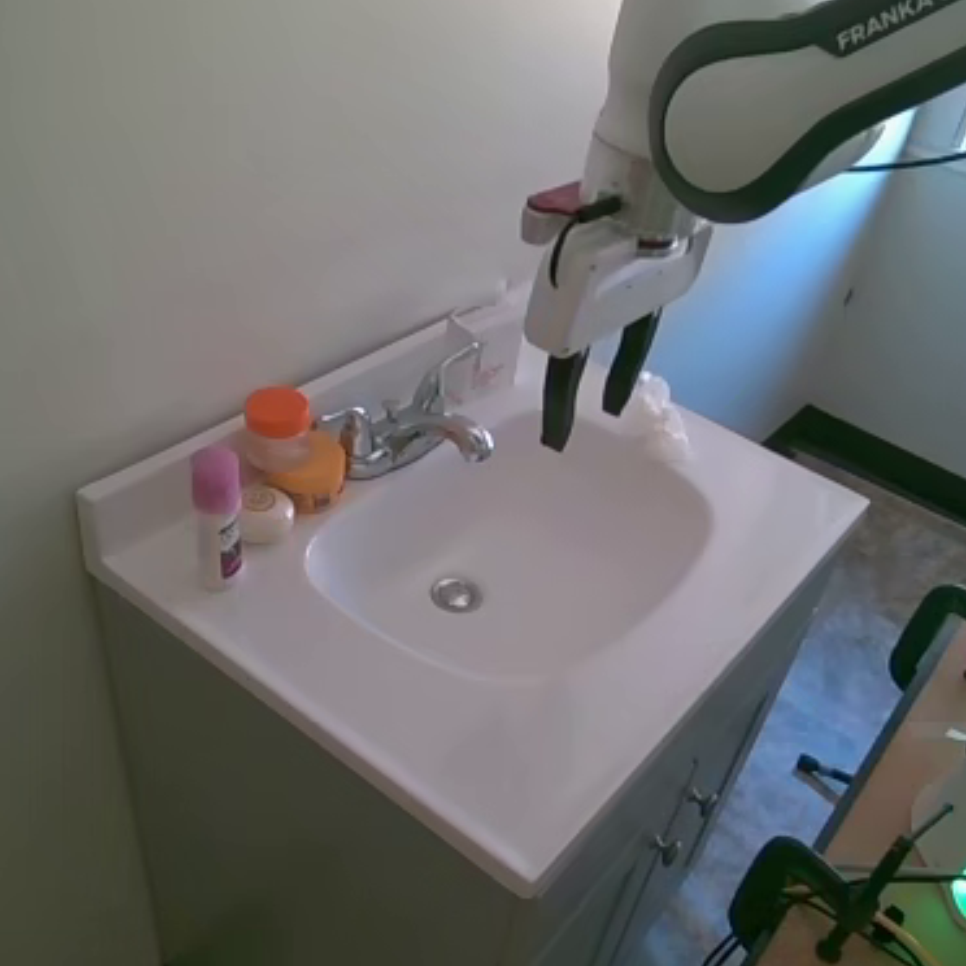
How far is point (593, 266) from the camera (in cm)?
66.9
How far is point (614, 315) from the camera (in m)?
0.732
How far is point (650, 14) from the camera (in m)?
0.617
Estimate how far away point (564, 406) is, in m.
0.770
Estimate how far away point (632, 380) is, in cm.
83.8
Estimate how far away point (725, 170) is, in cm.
54.9
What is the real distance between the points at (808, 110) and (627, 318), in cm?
24.1
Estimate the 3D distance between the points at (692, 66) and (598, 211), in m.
0.135
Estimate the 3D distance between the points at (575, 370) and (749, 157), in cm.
22.6
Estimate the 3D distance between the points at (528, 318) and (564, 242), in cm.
6.0
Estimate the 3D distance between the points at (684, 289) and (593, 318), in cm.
14.3
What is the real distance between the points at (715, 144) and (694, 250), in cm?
25.1
